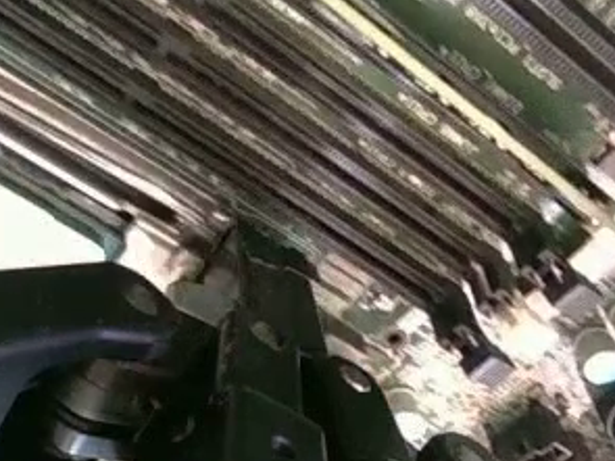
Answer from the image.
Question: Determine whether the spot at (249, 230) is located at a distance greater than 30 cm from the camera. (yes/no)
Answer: no

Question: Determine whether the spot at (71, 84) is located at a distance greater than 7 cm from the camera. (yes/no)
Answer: yes

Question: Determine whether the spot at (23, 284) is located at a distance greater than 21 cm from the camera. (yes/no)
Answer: no

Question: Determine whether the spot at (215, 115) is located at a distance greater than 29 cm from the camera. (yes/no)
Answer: no

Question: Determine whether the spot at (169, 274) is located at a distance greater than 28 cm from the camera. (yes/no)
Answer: no

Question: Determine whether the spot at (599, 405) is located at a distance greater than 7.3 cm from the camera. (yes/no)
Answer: yes

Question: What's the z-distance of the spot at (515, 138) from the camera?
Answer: about 14.9 cm

